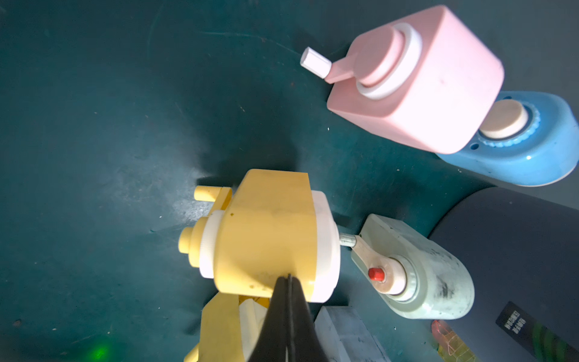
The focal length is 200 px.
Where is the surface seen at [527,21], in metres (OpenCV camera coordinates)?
(0.237, -0.149, 0.201)

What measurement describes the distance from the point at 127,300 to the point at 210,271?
0.131 meters

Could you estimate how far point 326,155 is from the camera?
18.4 centimetres

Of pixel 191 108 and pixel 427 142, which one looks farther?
pixel 191 108

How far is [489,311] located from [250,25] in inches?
12.60

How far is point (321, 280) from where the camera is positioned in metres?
0.099

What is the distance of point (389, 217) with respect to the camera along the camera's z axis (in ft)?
0.788

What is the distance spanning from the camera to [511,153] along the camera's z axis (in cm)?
15.2

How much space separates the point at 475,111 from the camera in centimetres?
11.4

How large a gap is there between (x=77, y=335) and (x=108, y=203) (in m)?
0.121

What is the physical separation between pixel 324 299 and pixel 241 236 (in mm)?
52

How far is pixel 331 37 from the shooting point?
149mm

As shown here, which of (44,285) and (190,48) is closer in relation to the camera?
(190,48)

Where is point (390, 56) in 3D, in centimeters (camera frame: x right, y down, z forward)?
(4.8, -5.5, 9.5)

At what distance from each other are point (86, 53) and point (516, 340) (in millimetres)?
383

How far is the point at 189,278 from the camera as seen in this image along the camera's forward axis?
0.607ft

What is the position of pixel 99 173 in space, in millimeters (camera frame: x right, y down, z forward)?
(-127, -5, 134)

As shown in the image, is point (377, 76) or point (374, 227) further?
point (374, 227)

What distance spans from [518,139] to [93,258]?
322 millimetres

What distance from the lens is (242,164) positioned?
16.3 centimetres

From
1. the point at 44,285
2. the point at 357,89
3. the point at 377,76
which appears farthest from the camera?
the point at 44,285

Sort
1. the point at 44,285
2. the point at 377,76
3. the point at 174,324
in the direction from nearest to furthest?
the point at 377,76
the point at 44,285
the point at 174,324

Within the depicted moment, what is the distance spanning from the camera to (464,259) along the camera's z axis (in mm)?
234
